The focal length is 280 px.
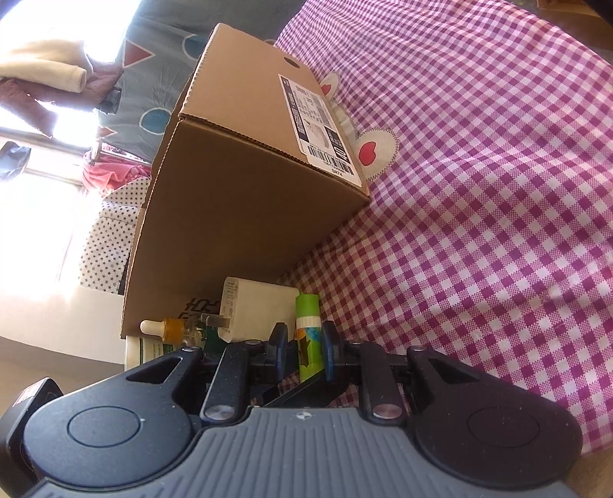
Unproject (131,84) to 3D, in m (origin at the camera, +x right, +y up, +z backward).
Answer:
(-0.924, 0.945, -1.105)

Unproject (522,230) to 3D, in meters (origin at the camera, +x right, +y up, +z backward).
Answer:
(0.082, 0.012, -0.085)

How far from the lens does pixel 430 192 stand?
117 millimetres

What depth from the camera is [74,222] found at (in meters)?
1.437

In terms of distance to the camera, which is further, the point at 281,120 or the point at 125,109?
the point at 125,109

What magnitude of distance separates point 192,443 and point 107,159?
2.041 meters

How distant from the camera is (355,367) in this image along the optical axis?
0.088m

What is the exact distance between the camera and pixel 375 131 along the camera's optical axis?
0.160 m

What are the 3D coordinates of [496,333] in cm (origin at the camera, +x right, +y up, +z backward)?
(7.1, -2.6, -8.6)

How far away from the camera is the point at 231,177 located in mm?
120

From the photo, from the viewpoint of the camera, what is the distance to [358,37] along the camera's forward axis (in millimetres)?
192

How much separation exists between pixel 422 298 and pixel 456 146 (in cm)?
7.3

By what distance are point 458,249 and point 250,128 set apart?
101 millimetres

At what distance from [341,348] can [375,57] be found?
0.203 m

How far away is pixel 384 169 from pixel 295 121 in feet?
0.182

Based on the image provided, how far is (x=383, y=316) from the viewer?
131 mm

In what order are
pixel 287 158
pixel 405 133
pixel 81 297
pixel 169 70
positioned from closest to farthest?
pixel 287 158 → pixel 405 133 → pixel 81 297 → pixel 169 70

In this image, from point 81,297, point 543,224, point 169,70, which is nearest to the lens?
point 543,224

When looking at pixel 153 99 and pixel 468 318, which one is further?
pixel 153 99

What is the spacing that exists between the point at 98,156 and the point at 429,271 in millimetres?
2056

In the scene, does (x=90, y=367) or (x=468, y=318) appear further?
(x=90, y=367)

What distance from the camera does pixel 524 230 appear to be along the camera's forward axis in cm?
8.4

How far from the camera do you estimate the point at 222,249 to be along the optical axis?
0.164 m
